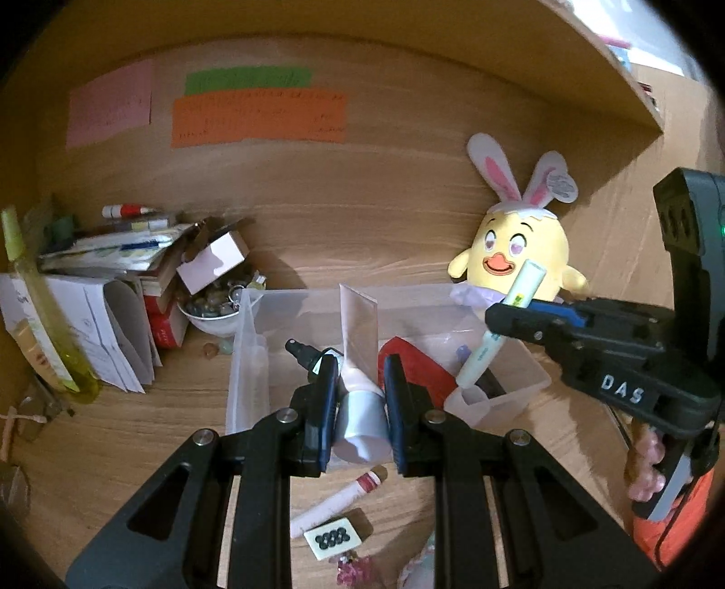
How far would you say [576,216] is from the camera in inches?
12.13

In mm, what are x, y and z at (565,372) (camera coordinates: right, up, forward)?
(89, -35, 94)

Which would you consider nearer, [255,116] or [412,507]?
[412,507]

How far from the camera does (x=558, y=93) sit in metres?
0.241

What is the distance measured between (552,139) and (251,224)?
1.543 ft

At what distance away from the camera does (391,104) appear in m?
0.280

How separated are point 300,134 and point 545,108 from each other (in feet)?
1.285

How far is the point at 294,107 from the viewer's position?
255 millimetres

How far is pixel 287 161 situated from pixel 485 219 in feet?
0.906

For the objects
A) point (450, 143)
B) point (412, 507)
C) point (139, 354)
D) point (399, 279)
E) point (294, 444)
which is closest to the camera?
point (294, 444)

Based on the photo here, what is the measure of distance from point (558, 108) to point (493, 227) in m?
0.253

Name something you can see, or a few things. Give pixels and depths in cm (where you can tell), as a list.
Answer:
- silver cap (360, 422): 8.5 cm
- tile (333, 537)
- clear plastic bin (247, 345)
- white-red tube (338, 501): 16.0 cm
- yellow chick plush (517, 254): 30.2 cm
- dark dropper bottle (304, 356): 25.2 cm

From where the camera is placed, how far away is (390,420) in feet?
0.279

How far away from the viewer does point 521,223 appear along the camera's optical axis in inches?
11.88

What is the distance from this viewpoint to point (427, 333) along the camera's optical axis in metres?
0.350

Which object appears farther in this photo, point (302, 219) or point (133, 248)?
point (302, 219)

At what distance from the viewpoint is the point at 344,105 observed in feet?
0.883

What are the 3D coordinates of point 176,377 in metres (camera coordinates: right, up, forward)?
(-0.199, -0.091, 0.241)
